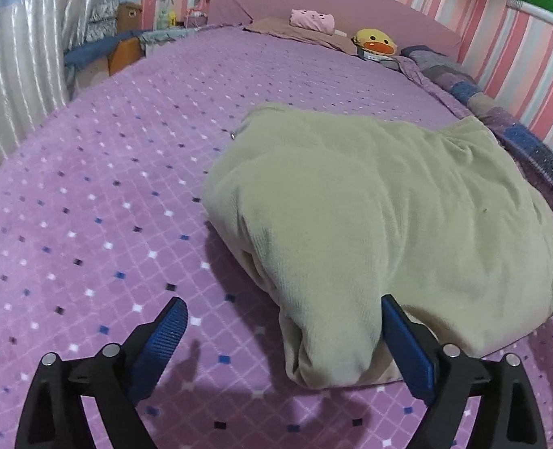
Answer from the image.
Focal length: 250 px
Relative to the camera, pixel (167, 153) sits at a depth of eleven inches.
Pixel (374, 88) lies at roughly twenty-seven inches from the camera.
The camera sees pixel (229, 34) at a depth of thirty-nine inches.
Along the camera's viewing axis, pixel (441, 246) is five inches out.
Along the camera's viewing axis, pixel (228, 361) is six inches out.
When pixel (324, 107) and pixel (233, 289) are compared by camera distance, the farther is pixel (324, 107).
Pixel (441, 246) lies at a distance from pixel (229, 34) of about fifty-three inches.
